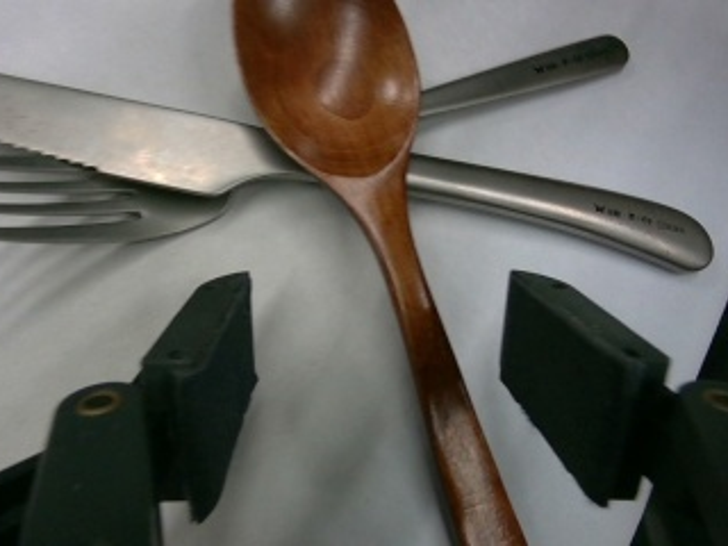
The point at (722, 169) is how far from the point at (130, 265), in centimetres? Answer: Roughly 17.8 centimetres in a straight line.
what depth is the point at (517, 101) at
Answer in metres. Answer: 0.152 metres or so.
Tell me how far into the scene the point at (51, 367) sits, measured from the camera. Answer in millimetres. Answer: Its depth is about 106 millimetres.
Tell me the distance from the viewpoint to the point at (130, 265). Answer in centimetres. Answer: 11.6 centimetres, roughly.
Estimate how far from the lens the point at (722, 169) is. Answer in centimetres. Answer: 16.1 centimetres.
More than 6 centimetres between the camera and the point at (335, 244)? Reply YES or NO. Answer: YES
